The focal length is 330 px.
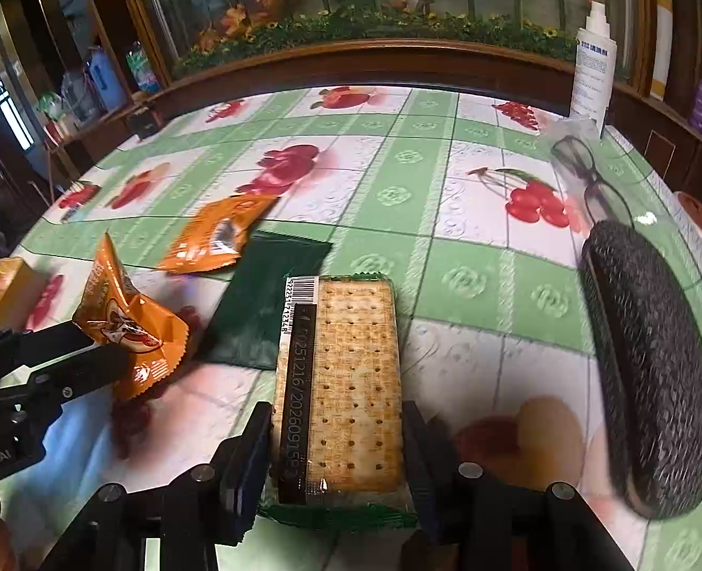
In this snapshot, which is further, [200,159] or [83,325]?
[200,159]

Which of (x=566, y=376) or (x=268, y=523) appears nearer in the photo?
(x=268, y=523)

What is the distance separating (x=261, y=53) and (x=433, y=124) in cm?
104.4

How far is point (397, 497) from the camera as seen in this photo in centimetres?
8.5

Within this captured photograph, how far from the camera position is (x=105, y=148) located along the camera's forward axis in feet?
3.908

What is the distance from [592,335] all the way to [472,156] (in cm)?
17.4

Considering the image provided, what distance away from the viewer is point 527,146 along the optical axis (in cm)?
25.9

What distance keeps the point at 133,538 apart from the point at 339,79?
1200mm

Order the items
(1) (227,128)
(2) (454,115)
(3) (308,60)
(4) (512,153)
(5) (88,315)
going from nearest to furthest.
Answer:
(5) (88,315)
(4) (512,153)
(2) (454,115)
(1) (227,128)
(3) (308,60)

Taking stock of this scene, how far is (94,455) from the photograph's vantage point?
0.390 feet

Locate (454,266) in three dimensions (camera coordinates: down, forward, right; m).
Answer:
(-0.011, 0.173, 0.056)

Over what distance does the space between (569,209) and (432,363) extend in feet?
0.553

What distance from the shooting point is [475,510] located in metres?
0.057

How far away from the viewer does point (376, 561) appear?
8.7 cm

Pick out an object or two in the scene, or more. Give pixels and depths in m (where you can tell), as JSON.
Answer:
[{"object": "glasses case", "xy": [649, 375]}, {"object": "cracker pack", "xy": [339, 385], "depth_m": 0.110}, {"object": "dark green packet", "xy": [267, 300], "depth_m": 0.167}]

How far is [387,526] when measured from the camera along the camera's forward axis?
8.7 cm

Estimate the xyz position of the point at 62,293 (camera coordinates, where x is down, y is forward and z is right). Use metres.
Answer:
(-0.003, 0.219, -0.269)

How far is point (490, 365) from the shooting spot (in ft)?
0.438
